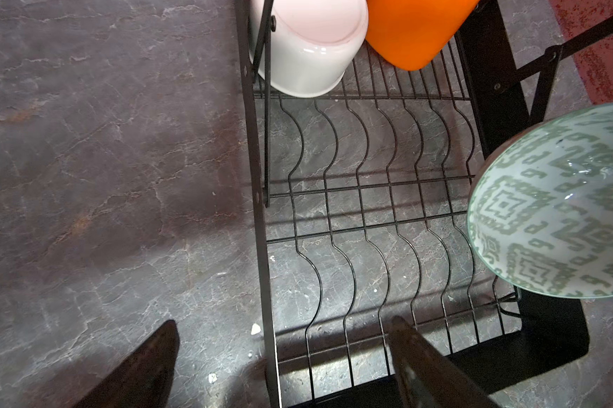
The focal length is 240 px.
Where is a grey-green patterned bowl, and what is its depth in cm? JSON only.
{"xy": [545, 212], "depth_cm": 18.5}
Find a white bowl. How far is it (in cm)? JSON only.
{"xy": [320, 15], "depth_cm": 19.0}
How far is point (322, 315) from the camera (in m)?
0.228
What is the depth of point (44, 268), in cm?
18.6
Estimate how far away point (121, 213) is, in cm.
20.4
